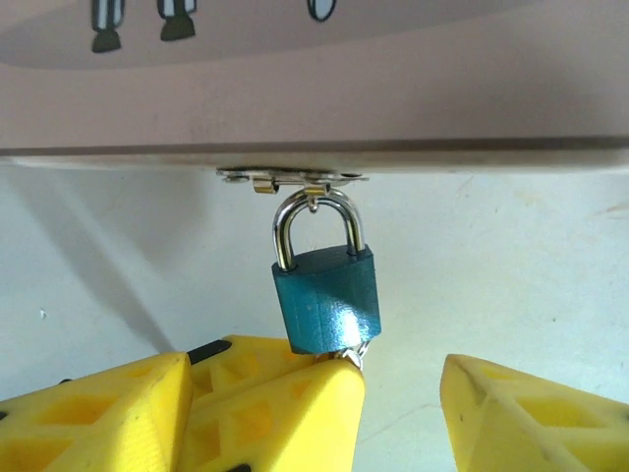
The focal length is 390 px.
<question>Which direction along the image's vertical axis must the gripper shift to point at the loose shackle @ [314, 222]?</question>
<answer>Up.</answer>
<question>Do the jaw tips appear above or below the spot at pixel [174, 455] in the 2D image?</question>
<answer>Above.</answer>
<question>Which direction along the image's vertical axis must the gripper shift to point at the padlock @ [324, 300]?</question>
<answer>Up.</answer>
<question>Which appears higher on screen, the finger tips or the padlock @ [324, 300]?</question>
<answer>The padlock @ [324, 300].</answer>
